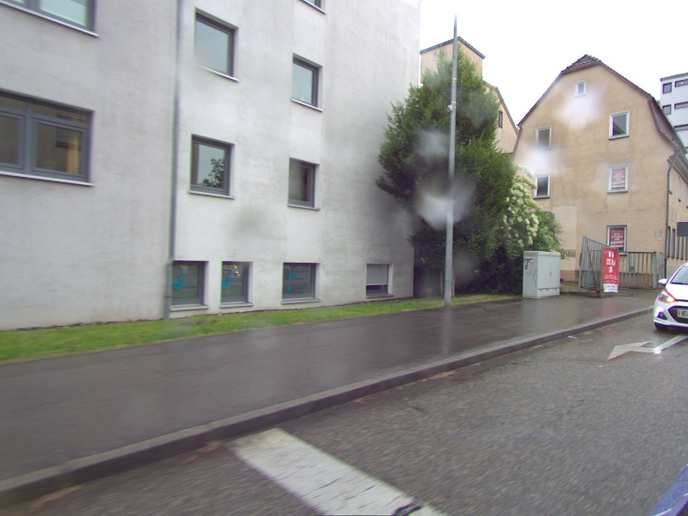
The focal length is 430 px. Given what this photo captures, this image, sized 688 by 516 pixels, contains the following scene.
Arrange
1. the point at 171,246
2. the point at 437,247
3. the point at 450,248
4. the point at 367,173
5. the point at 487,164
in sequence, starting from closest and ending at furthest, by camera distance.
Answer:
the point at 171,246 < the point at 450,248 < the point at 487,164 < the point at 437,247 < the point at 367,173

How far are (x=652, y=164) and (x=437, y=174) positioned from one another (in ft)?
49.4

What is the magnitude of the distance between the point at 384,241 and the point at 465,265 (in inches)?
119

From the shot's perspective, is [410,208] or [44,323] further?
[410,208]

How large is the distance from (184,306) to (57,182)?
3.57 metres

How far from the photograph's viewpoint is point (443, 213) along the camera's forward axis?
13.0 meters

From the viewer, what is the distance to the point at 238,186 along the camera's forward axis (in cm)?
1115

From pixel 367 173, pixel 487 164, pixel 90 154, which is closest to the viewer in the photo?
pixel 90 154

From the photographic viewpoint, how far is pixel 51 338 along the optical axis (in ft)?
22.5

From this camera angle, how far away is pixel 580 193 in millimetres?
22974

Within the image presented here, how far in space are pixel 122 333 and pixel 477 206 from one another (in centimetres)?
975

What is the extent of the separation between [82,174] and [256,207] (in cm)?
400

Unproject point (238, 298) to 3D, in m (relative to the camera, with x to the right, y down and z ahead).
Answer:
(-2.78, 1.03, 11.44)

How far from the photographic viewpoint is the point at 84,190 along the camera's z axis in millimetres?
8724

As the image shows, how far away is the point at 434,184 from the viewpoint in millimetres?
12690

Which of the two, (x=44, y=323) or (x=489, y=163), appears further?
(x=489, y=163)

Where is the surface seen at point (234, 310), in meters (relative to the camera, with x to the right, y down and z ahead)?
(-2.81, 1.30, 11.11)

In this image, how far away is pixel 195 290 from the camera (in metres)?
10.7

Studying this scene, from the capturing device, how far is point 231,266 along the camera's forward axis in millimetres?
11286

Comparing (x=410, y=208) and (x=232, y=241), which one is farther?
(x=410, y=208)

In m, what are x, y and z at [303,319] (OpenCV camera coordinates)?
(-0.79, 1.17, 8.48)

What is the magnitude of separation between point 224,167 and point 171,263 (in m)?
2.79

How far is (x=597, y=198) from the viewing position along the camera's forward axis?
73.3 feet
